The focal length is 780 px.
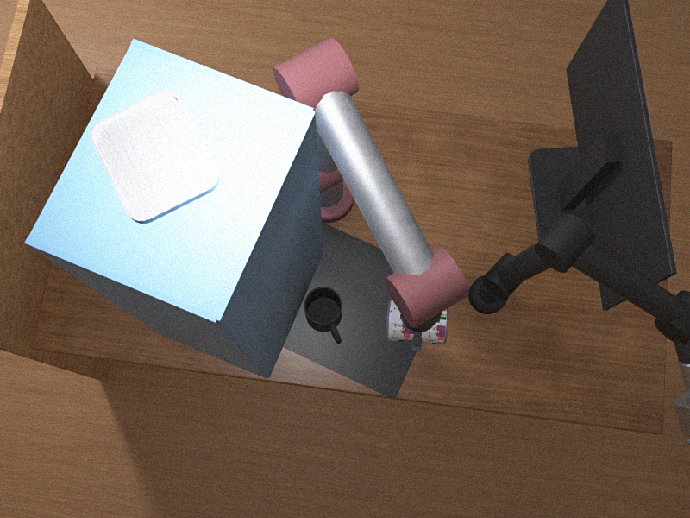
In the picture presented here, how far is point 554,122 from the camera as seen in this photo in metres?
2.352

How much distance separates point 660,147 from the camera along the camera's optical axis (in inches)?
64.50

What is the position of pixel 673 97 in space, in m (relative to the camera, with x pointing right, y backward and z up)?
(1.005, -2.376, 0.493)

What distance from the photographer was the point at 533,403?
150.5 centimetres

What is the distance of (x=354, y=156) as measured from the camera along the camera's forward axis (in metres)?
1.119

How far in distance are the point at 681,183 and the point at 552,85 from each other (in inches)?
19.06

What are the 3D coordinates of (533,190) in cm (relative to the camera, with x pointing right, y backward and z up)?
(38.9, -160.2, 14.2)

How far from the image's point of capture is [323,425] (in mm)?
2125

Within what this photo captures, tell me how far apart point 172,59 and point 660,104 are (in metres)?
1.866

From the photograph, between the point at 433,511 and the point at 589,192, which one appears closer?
the point at 589,192

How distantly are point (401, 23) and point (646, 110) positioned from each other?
132.9 centimetres

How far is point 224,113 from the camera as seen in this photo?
36.20 inches

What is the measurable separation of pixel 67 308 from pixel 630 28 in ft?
3.784

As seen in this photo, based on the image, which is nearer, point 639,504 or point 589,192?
point 589,192

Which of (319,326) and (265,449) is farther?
(265,449)

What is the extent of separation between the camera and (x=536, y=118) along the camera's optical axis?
2354mm

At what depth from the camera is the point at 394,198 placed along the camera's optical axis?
3.716 feet
